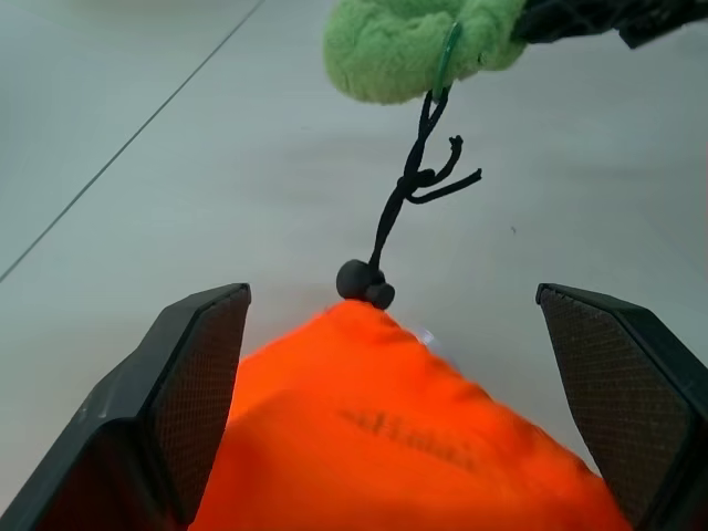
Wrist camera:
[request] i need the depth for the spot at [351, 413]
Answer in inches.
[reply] 4.7
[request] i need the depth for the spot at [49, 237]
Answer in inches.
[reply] 8.0
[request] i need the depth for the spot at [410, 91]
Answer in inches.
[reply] 5.5
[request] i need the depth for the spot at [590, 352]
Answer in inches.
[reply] 3.3
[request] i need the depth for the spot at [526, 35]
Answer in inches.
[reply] 5.9
